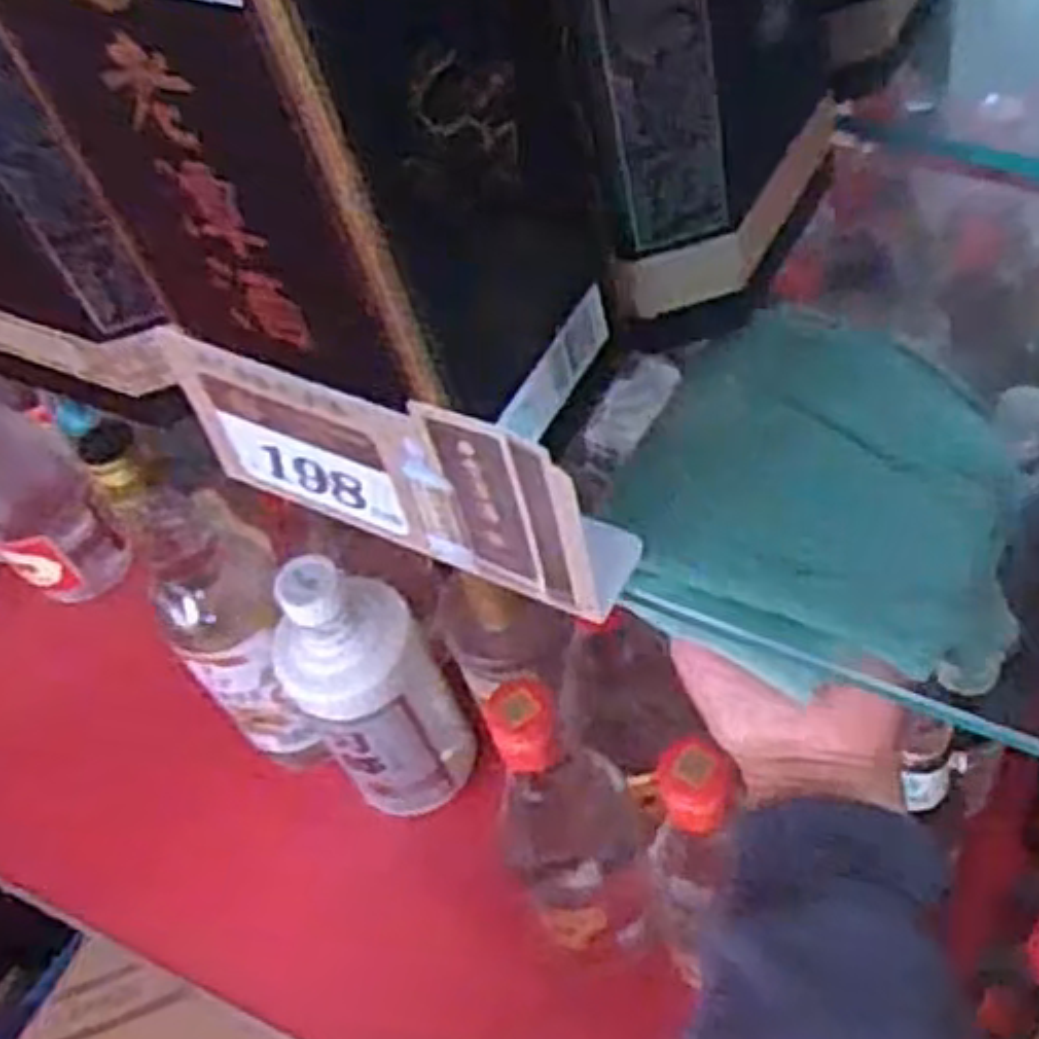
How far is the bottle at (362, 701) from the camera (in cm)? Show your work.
Edge pixels: (290, 558), (443, 806)
Physical span ≈ 16.0 cm
Apparent span = √((443 − 290)² + (806 − 558)²) = 291 px
Focal length ≈ 1310 px
Distance = focal length × physical span / apparent span = 1310 × 16.0 / 291 = 72.0 cm
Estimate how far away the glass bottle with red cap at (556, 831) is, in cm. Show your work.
Edge pixels: (535, 680), (575, 952)
Physical span ≈ 13.3 cm
Apparent span = √((575 − 535)² + (952 − 680)²) = 275 px
Distance = focal length × physical span / apparent span = 1310 × 13.3 / 275 = 63.4 cm
